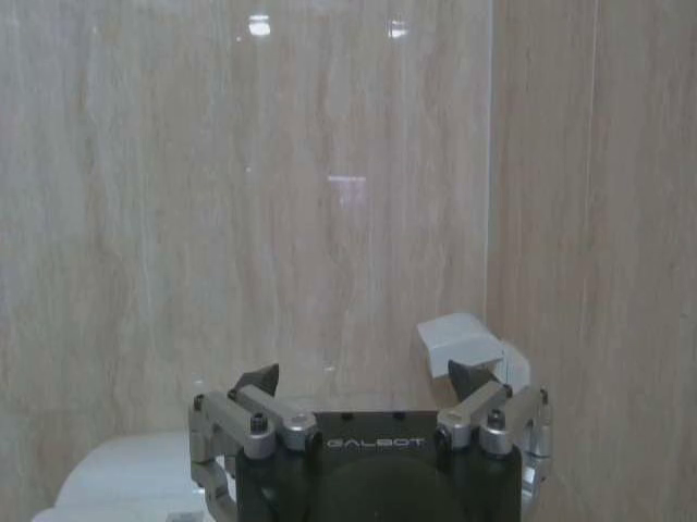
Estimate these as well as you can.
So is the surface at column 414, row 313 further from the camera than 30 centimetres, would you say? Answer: Yes
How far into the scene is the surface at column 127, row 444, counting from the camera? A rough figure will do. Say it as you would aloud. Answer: Fifty-one centimetres
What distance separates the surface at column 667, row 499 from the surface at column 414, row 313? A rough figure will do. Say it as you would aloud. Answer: Thirty-four centimetres
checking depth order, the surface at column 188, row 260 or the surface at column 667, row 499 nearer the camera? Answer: The surface at column 667, row 499
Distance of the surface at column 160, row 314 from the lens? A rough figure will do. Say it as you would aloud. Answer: Fifty-eight centimetres
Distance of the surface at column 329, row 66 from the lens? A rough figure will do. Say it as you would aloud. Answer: Fifty-seven centimetres
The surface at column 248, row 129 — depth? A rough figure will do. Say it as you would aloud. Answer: Fifty-seven centimetres
